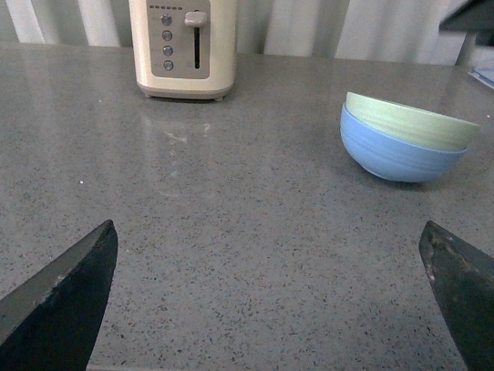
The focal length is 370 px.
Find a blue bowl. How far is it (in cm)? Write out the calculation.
Position in the image: (392, 159)
Edge pixels: (341, 133), (446, 171)
Size in the image = √((446 - 341)² + (171 - 133)²) = 112 px
Physical size ≈ 10.6 cm
Distance from the camera = focal length × physical size / size in the image = 370 × 10.6 / 112 = 35.0 cm
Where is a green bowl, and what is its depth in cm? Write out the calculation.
Position in the image: (425, 128)
Edge pixels: (406, 140), (414, 107)
Size in the image = √((414 - 406)² + (140 - 107)²) = 34 px
Physical size ≈ 3.0 cm
Distance from the camera = focal length × physical size / size in the image = 370 × 3.0 / 34 = 32.6 cm
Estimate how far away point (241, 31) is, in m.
0.772
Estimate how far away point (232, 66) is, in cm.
55.1
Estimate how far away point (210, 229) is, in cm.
33.1
